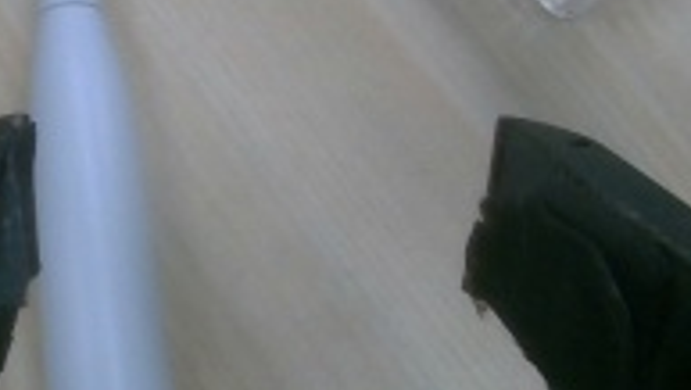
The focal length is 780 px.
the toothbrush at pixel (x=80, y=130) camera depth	6.4 inches
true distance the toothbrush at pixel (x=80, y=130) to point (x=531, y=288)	4.2 inches
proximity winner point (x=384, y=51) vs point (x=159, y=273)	point (x=159, y=273)
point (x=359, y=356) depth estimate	7.1 inches
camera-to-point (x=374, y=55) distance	8.0 inches
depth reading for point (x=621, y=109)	8.4 inches
